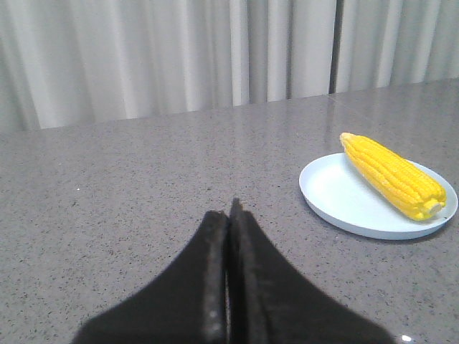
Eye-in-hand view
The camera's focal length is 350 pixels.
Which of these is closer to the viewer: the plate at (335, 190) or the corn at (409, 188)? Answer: the corn
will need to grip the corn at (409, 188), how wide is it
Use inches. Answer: 2.1 inches
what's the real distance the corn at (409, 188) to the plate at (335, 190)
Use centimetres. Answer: 9.4 centimetres
